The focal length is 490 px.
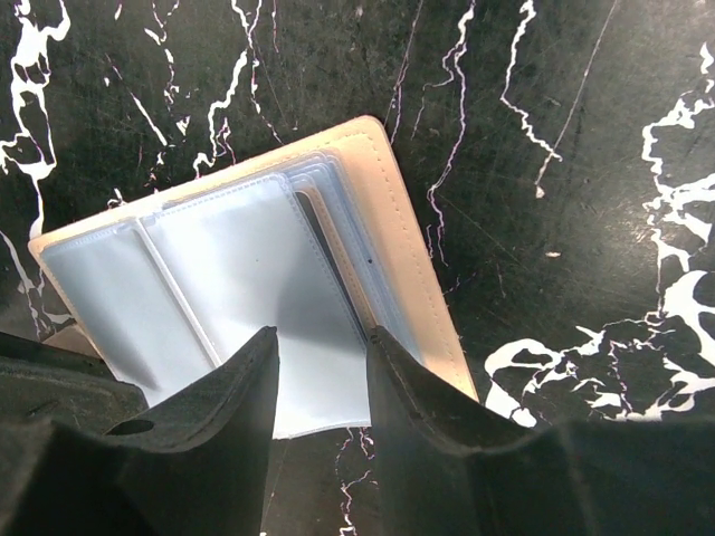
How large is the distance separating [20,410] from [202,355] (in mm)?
64

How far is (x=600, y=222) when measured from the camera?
12.5 centimetres

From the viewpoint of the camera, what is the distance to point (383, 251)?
5.68 inches

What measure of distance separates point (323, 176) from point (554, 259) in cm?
6.7

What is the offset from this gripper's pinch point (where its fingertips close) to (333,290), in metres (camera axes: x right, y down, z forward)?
(0.004, -0.013, 0.002)

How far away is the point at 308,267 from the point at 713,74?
0.11 m

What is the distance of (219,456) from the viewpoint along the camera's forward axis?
0.238 ft

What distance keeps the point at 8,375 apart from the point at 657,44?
204mm

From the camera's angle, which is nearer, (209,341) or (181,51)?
(181,51)

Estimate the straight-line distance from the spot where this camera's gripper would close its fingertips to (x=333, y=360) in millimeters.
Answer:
18

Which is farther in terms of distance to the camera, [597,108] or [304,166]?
[304,166]

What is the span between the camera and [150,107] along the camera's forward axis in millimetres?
149

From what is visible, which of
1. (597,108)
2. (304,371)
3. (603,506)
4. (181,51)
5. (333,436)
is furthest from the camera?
(333,436)

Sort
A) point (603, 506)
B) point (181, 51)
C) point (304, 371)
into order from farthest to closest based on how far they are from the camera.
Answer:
point (304, 371)
point (181, 51)
point (603, 506)

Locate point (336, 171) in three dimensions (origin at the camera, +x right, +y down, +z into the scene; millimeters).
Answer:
(-6, -27, 137)

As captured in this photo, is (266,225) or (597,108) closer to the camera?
(597,108)

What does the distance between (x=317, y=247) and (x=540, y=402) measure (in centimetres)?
8.5

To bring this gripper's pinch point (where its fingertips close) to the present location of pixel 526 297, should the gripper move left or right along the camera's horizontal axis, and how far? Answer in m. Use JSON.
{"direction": "right", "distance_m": 0.059}

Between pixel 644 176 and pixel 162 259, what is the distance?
0.14 meters

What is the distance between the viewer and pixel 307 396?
0.570 ft

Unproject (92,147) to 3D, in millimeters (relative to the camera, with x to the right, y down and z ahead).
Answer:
(-93, -42, 164)

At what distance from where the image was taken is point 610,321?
0.14 metres

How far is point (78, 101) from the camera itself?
156 mm

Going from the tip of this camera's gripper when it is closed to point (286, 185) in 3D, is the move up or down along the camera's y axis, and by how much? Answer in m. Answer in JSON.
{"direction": "up", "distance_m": 0.045}

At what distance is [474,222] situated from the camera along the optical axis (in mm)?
135

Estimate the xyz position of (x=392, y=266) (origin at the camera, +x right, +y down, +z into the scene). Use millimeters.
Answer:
(10, 0, 146)

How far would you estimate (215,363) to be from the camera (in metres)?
0.18
